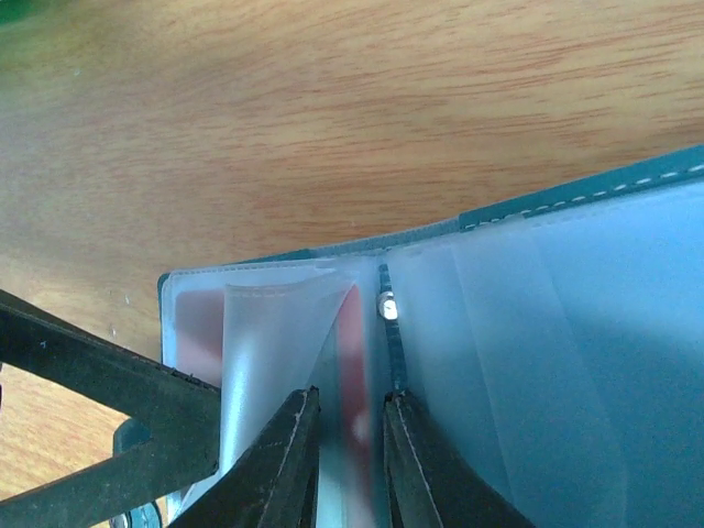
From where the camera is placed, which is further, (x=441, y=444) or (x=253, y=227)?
(x=253, y=227)

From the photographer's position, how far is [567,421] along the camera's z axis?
0.253ft

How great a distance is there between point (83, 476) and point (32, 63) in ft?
0.630

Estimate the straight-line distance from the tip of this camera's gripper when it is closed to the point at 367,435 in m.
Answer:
0.007

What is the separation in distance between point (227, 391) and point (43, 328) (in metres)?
0.042

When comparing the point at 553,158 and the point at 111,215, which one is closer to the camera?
the point at 553,158

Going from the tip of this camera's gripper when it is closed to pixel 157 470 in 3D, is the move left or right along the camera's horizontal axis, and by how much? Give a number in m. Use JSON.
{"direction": "left", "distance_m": 0.038}

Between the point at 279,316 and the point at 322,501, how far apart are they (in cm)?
4.1

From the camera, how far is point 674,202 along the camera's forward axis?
0.240 ft

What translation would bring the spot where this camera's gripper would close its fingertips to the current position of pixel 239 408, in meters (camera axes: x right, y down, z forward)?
(-0.027, 0.001, 0.008)

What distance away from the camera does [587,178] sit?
0.081 m

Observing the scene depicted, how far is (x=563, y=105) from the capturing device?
8.5cm

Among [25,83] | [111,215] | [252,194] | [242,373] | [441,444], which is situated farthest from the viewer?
[25,83]

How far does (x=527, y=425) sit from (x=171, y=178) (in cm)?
12.5

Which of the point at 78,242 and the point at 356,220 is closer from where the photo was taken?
the point at 356,220

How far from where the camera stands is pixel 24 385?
0.181m

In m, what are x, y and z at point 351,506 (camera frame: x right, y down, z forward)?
(0.001, 0.052, 0.090)

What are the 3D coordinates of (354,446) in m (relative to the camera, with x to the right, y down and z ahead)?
(0.001, 0.039, 0.090)

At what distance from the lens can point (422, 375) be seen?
0.088m

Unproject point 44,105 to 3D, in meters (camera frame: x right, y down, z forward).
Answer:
(-0.131, -0.067, 0.185)

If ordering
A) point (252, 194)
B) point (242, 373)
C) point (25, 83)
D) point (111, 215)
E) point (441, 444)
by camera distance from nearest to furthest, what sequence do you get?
point (441, 444)
point (242, 373)
point (252, 194)
point (111, 215)
point (25, 83)

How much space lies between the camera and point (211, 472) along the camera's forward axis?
0.084 meters

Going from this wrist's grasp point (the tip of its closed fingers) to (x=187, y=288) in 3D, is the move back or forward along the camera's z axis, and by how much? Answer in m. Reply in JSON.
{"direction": "forward", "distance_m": 0.020}

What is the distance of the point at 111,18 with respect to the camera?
0.537 feet

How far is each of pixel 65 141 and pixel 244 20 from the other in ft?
0.323

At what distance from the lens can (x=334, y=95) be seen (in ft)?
0.367
